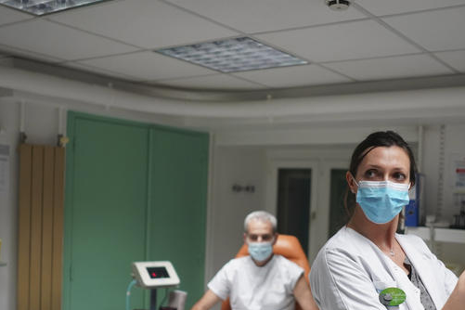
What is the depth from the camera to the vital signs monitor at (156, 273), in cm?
328.3
